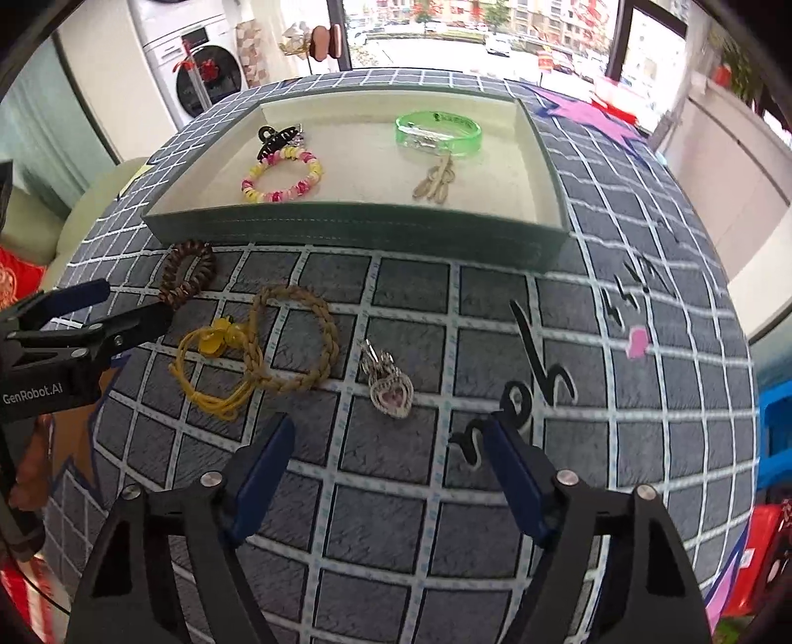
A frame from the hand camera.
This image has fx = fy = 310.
Which of the green wristband or the silver heart pendant could a straight wire from the camera reach only using the longer length? Answer: The green wristband.
Using a depth slice that isolates whichever of the silver heart pendant and the green wristband is nearer, would the slice contain the green wristband? Answer: No.
Going from the top of the image toward the bottom, which do you get to later: the green wristband or the silver heart pendant? Answer: The silver heart pendant.
